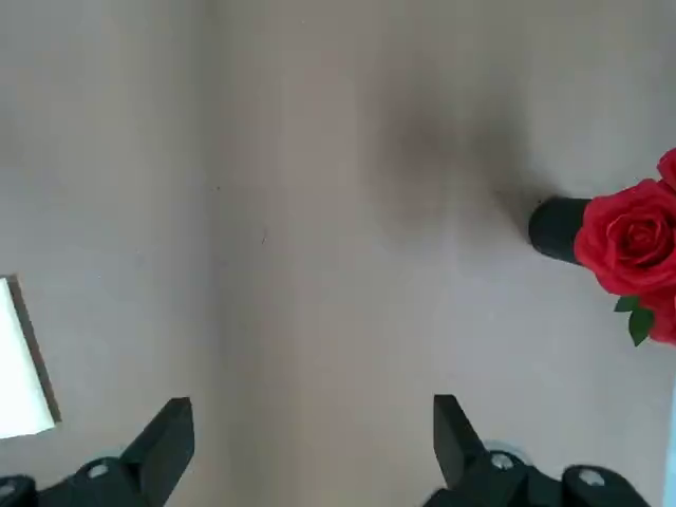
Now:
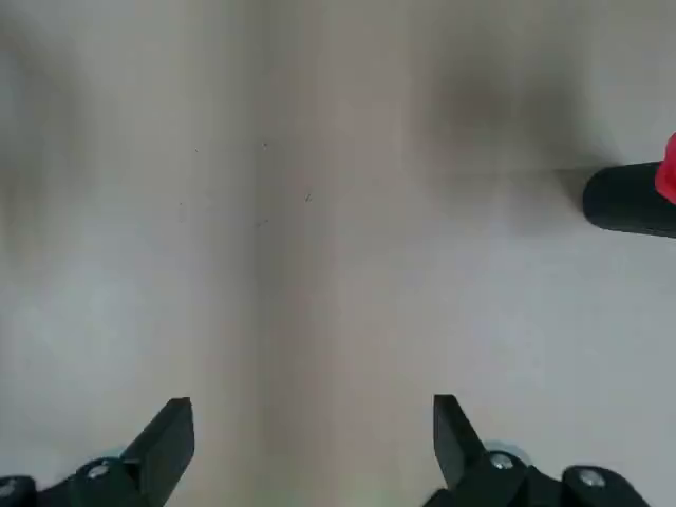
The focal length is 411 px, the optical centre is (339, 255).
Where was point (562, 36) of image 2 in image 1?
[501, 71]
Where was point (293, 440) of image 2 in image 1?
[261, 467]
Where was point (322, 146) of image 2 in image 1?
[274, 184]
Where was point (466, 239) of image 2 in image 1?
[418, 267]
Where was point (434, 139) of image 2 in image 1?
[383, 174]
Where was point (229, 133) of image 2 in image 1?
[180, 174]
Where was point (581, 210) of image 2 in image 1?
[525, 235]
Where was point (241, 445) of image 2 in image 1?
[210, 475]
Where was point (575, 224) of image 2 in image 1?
[521, 249]
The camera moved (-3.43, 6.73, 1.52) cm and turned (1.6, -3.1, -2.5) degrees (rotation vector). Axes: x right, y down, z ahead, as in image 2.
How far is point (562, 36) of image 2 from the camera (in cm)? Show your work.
In image 1: (501, 71)
Lens distortion: small
With the camera's turn undone = (501, 71) rotated by (-1.6, 3.1, 2.5) degrees = (533, 88)
Parallax in y = 88 − 36 = 52 px
Pixels from centre = 88 − 255 = -167 px
Depth = (focal length × move down − pixels from centre × move ahead) ÷ parallax = (411 × 6.73 − (-167) × 1.52) ÷ 52 = (2766.03 − (-253.84)) ÷ 52 = 3019.87 ÷ 52 = 58.1 cm
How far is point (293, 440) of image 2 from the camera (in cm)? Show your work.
In image 1: (261, 467)
Lens distortion: small
With the camera's turn undone = (261, 467) rotated by (-1.6, 3.1, 2.5) degrees = (273, 476)
Parallax in y = 476 − 440 = 36 px
Pixels from centre = 476 − 255 = 221 px
Depth = (focal length × move down − pixels from centre × move ahead) ÷ parallax = (411 × 6.73 − 221 × 1.52) ÷ 36 = (2766.03 − 335.92) ÷ 36 = 2430.11 ÷ 36 = 67.5 cm
